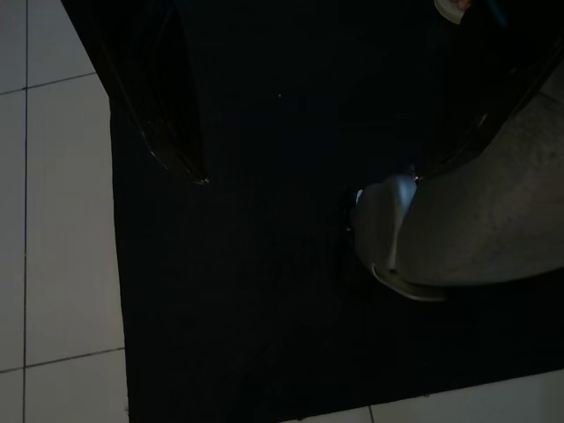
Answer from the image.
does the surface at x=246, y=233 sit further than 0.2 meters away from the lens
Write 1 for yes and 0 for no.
1
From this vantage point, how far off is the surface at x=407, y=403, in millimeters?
About 432 millimeters.
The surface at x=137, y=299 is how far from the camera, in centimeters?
About 49.5 centimeters.
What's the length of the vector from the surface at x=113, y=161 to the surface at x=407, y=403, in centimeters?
About 55.2 centimeters.
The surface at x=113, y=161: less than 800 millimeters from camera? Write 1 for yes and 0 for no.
1
